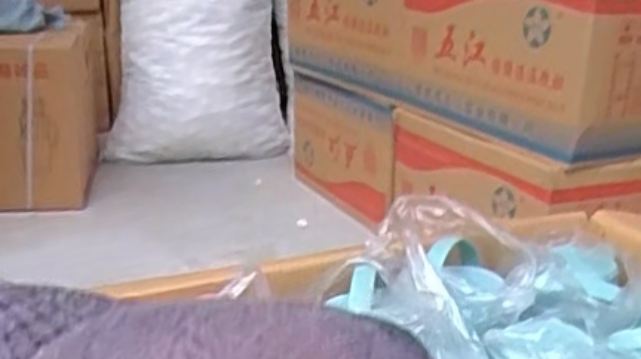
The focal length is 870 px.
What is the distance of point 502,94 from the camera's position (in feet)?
5.673

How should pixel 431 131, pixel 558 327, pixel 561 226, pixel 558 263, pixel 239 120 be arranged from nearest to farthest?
pixel 558 327 < pixel 558 263 < pixel 561 226 < pixel 431 131 < pixel 239 120

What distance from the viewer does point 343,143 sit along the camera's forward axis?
240.1cm

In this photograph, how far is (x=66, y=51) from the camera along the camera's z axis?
2234mm

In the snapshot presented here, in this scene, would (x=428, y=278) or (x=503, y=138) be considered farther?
(x=503, y=138)

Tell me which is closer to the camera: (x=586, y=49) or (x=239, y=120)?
(x=586, y=49)

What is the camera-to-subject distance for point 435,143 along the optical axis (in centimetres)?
192.2

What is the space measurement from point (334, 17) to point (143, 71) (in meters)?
0.764

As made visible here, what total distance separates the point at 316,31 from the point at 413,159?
487 millimetres

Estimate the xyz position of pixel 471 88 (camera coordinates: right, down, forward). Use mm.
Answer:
(316, -191, 1816)

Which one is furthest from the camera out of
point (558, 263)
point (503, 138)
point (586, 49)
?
point (503, 138)

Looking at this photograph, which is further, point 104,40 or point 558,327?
point 104,40

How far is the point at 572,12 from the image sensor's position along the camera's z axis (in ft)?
5.039

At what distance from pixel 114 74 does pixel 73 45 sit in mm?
706

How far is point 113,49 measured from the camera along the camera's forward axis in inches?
111.23

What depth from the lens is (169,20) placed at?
2.646 metres

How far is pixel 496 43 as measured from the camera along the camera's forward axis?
171.7 cm

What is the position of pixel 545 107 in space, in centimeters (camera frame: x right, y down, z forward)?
(43.1, -13.8, 165.4)

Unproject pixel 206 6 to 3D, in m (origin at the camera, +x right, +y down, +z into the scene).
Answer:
(-0.337, -0.515, 2.639)

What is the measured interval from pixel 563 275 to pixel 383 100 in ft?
3.948

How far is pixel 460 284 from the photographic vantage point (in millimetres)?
950

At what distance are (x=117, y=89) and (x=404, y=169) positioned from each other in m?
1.197

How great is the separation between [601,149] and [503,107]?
214 millimetres
